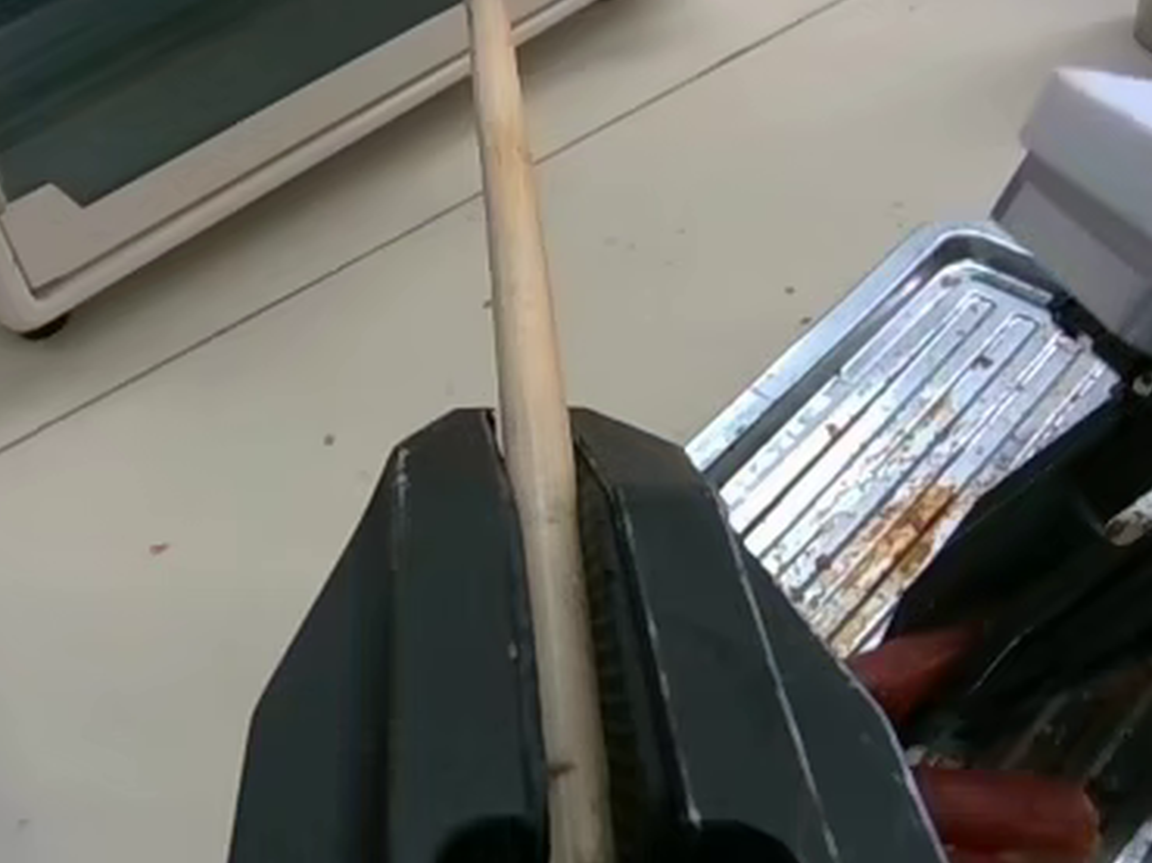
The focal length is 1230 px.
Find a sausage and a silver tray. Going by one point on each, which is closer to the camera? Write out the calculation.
Sausage: pixel (1029, 820), depth: about 21.4 cm
Silver tray: pixel (848, 462), depth: about 30.6 cm
Compare the depths: 21.4 < 30.6
Answer: sausage
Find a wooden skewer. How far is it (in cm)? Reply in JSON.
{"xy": [537, 434], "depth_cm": 8.6}
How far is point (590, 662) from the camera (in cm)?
7.3
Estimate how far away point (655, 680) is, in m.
0.065
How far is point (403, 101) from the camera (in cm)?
43.8
